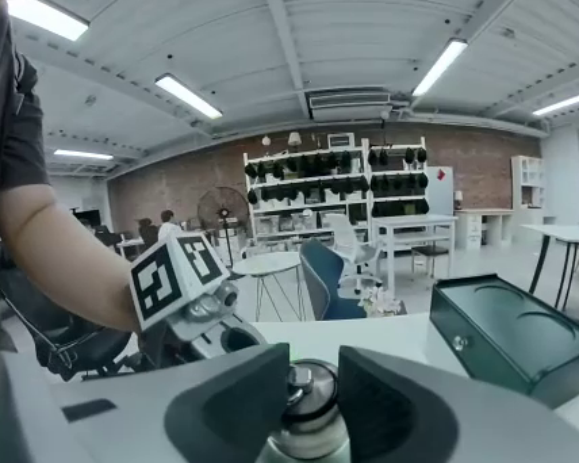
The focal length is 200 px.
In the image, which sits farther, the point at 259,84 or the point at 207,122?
the point at 207,122

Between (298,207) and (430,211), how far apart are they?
87.89 inches

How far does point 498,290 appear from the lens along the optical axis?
9.12 inches

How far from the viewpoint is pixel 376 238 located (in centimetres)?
225.8

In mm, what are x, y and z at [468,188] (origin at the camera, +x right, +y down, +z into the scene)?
(3516, -926, 3162)

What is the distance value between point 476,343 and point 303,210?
10.895 ft

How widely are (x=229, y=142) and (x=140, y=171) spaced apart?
2.583 meters

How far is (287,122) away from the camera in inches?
149.22

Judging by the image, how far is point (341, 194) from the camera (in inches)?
126.12

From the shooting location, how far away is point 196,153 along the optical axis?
168.41 inches

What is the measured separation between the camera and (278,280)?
112.99 inches

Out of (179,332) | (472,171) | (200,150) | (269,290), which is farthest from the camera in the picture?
(200,150)

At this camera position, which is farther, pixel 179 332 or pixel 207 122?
pixel 207 122

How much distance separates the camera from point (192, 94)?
7.120ft

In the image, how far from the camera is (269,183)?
3424 millimetres

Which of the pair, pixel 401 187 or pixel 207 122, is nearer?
pixel 401 187

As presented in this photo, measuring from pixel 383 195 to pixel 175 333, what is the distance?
341.7cm

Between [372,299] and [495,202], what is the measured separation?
4602 millimetres

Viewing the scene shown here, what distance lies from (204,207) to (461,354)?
4.390m

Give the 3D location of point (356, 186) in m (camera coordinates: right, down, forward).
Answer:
(1.047, -0.730, 3.101)

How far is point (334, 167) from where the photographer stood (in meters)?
3.220

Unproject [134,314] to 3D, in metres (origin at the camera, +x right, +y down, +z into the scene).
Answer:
(-0.177, 0.090, 0.195)

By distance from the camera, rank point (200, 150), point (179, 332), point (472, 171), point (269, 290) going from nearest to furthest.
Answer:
point (179, 332), point (269, 290), point (472, 171), point (200, 150)
